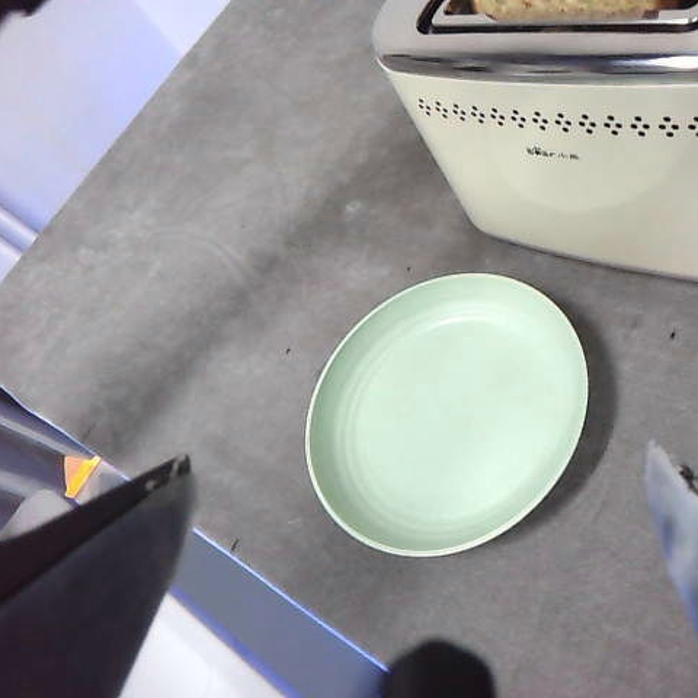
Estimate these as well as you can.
Operator: Is it false that the toaster sits left of the photo's centre?
[A] yes
[B] no
Robot: A
Operator: If the toaster gets towed away from the middle of the image, which side goes last, left or right?
[A] left
[B] right
Robot: A
